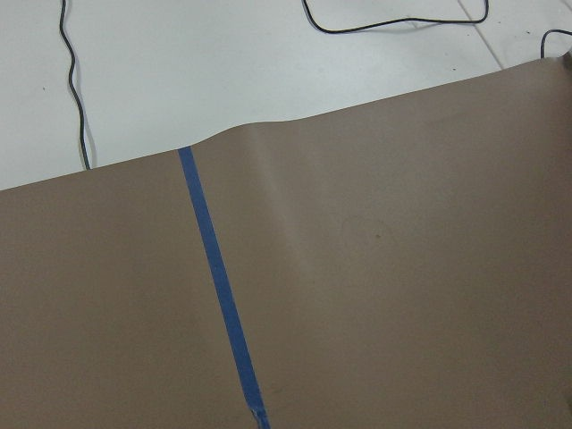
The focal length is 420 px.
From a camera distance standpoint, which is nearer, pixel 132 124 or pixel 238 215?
pixel 238 215

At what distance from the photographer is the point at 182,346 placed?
277 mm

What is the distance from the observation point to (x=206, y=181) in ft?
1.061

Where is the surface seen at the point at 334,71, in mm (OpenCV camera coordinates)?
(59, -179, 509)

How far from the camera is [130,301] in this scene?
0.939ft

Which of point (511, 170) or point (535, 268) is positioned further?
point (511, 170)

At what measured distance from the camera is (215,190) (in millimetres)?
321

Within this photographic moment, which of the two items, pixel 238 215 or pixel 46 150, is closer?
pixel 238 215

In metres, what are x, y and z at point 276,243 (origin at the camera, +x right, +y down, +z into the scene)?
(-0.007, 0.020, 0.308)

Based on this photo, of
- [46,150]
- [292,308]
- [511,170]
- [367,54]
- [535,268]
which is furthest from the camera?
[367,54]

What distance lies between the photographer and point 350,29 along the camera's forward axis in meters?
0.538

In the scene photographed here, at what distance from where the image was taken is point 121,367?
0.270 m

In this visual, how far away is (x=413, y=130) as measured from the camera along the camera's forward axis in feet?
1.161

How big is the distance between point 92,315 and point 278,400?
0.137 meters

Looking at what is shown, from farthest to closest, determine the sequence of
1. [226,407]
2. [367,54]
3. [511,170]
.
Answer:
[367,54] > [511,170] > [226,407]

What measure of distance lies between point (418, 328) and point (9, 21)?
0.578 meters

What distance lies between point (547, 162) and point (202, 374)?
0.322 meters

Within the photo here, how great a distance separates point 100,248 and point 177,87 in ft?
0.834

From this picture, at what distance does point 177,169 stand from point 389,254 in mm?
176

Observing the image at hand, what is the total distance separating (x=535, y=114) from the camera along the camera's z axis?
36.8 cm

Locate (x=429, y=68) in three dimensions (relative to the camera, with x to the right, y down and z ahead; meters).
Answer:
(0.179, -0.186, 0.520)

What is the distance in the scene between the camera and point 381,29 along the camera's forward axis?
0.541m

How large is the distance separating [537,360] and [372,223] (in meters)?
0.147
